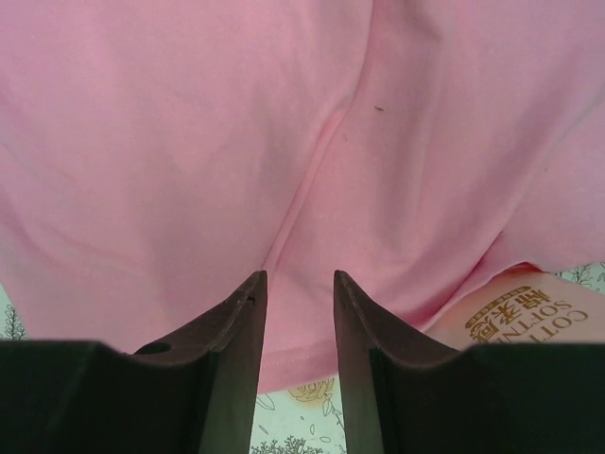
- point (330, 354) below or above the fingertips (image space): Below.
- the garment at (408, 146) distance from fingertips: 107 mm.
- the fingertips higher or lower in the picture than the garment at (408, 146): Lower.
